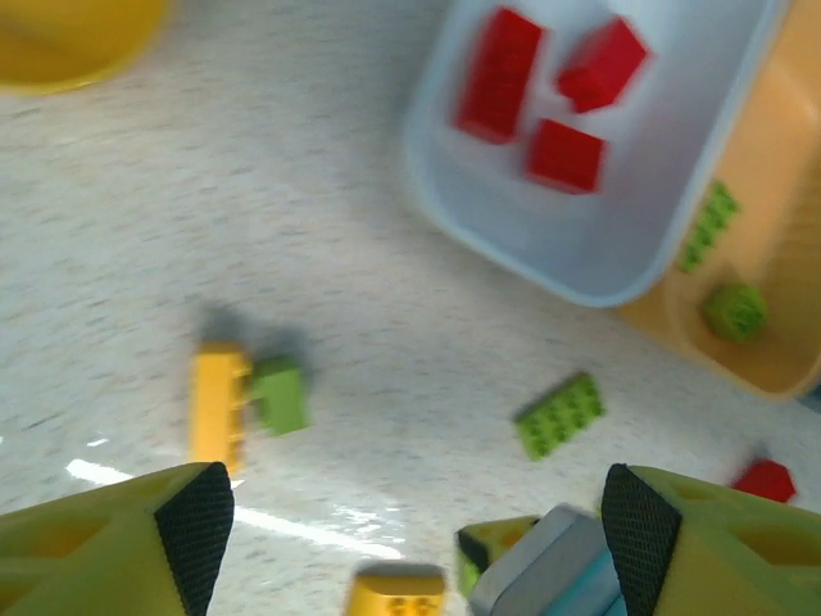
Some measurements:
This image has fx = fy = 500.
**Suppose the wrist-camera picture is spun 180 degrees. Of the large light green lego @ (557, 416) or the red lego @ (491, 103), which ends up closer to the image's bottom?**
The red lego.

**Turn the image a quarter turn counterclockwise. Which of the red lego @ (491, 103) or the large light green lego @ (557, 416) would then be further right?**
The large light green lego.

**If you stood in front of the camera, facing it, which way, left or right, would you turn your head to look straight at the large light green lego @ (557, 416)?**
Left.

